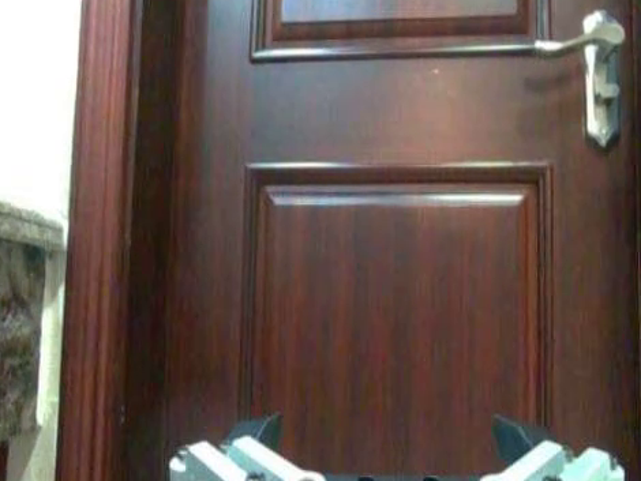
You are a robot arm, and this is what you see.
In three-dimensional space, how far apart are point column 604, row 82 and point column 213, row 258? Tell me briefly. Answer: Somewhere around 0.588 meters.
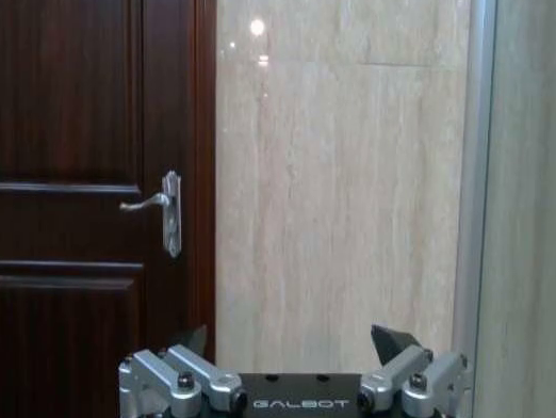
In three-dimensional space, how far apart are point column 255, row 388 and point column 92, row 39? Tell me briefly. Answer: Somewhere around 0.836 meters.
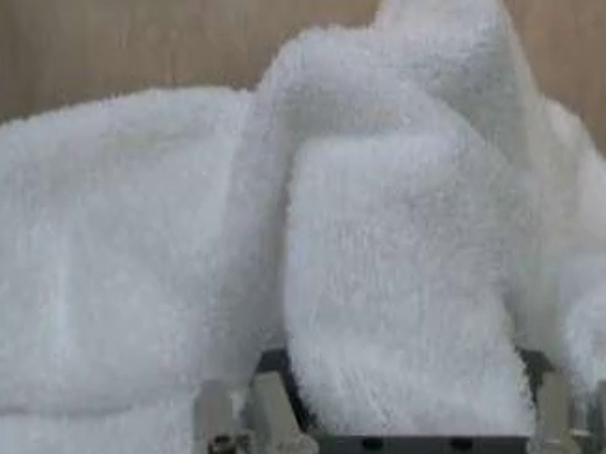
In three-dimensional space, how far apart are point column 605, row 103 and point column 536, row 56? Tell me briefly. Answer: Somewhere around 0.038 meters.
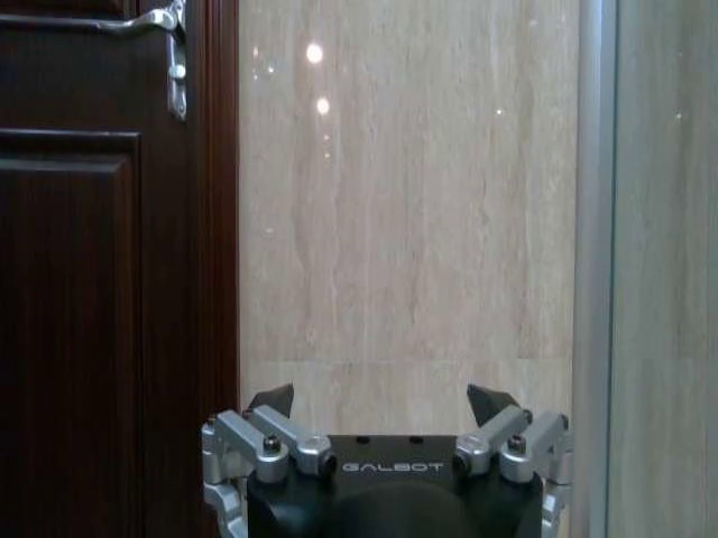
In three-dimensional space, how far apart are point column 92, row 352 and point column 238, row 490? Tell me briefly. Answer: Somewhere around 0.605 meters.
